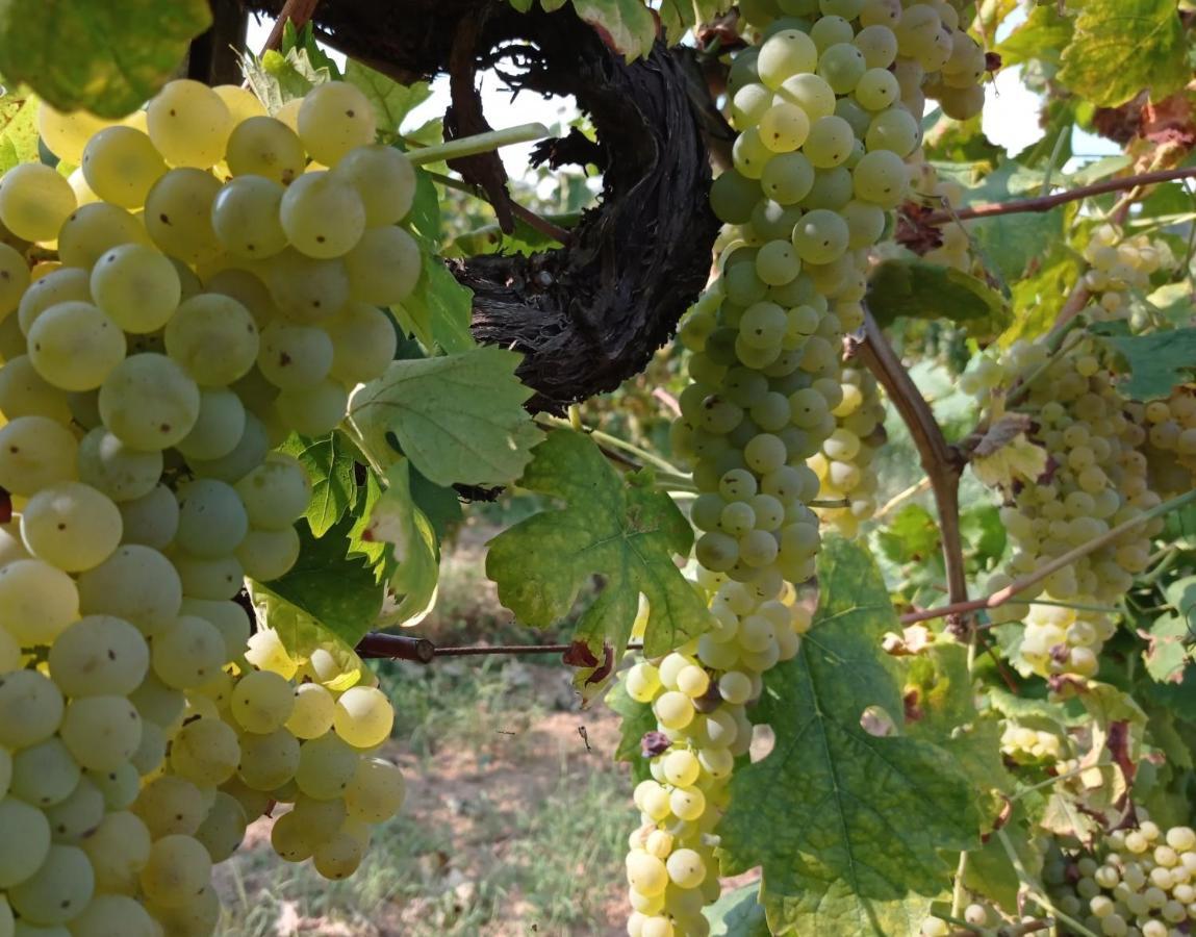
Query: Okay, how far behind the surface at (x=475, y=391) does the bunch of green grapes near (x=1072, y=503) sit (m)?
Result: 0.315 meters
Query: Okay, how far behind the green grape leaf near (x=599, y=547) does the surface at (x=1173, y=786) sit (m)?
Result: 0.402 meters
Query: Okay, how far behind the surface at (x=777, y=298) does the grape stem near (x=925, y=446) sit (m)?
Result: 0.186 meters
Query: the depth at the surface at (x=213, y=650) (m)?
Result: 0.416 meters
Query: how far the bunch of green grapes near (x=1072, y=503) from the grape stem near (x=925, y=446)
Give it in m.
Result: 0.080 meters
